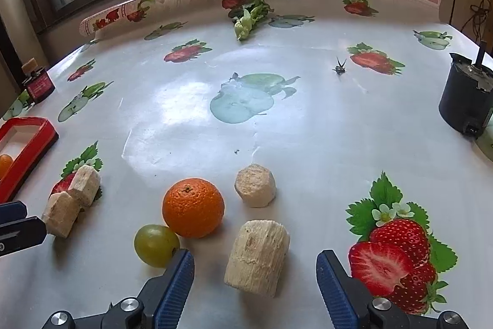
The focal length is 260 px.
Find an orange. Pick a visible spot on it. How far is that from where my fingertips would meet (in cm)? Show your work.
Where the fingertips would meet: pixel (256, 258), depth ≈ 12.9 cm
Orange: pixel (192, 206), depth ≈ 13.5 cm
Forward = object depth - fingertip depth = 13.5 - 12.9 = 0.6 cm
Right of the fingertips ≈ -3.4 cm
Down from the fingertips ≈ -2.7 cm
Total distance = √(forward² + right² + down²) = √(0.6² + (-3.4)² + (-2.7)²) = 4.4 cm
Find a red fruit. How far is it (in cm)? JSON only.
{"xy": [380, 264], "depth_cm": 12.9}
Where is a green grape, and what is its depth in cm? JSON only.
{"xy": [155, 242], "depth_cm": 13.2}
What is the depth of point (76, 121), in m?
0.269
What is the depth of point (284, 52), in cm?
29.5
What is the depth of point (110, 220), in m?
0.169
